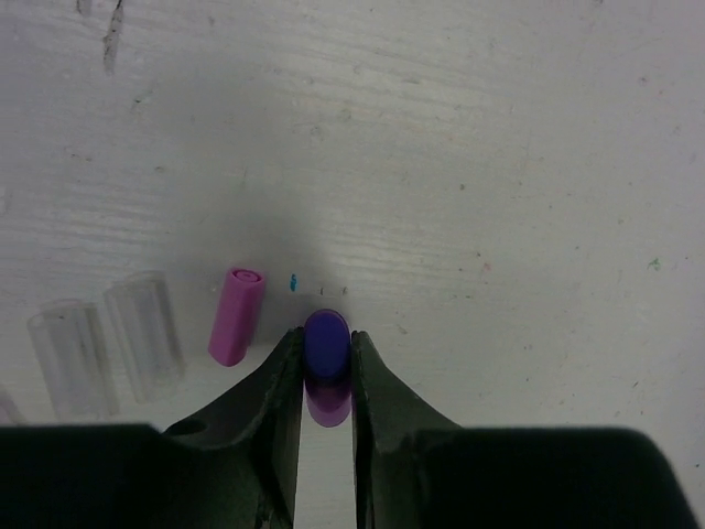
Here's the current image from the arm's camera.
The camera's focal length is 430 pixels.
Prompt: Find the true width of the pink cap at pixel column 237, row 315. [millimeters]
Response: 13 mm

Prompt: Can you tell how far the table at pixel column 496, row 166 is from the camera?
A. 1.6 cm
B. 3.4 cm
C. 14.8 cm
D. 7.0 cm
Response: C

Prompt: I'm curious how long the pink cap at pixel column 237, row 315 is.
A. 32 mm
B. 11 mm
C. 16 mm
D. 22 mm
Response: A

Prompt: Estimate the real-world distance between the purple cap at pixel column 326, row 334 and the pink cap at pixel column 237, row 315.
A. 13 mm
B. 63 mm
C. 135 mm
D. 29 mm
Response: D

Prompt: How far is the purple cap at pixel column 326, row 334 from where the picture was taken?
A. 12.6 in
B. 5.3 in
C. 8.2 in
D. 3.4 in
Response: B

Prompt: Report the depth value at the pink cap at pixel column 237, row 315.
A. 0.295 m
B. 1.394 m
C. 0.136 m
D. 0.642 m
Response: C

